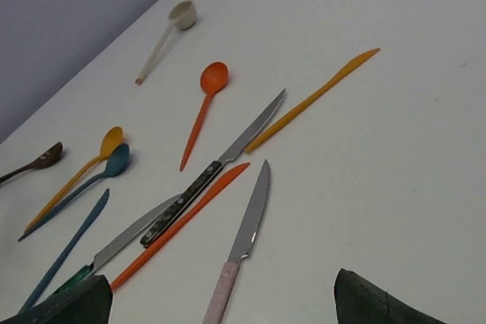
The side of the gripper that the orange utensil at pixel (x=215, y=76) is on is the left.
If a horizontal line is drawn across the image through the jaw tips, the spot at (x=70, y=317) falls below it.
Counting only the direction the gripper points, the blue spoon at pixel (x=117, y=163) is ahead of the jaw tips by 30.4 cm.
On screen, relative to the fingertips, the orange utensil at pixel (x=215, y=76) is higher.
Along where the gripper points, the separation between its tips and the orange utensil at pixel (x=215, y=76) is 40.5 cm.
